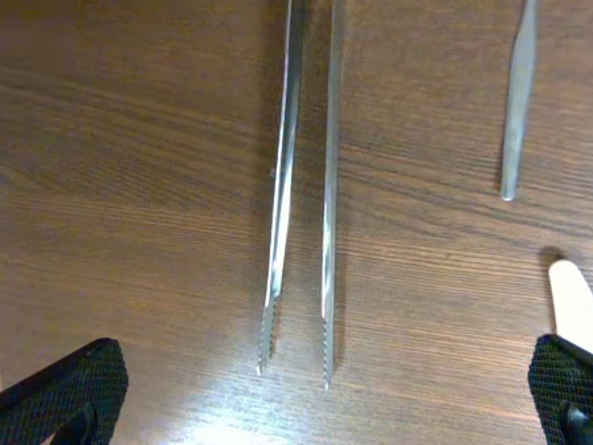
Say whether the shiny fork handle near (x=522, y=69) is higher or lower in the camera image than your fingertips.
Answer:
higher
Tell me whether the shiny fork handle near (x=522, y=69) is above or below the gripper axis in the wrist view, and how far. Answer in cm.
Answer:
up 4.2 centimeters
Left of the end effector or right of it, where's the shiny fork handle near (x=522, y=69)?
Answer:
right
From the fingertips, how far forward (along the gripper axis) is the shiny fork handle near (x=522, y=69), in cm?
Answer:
about 13.5 centimeters
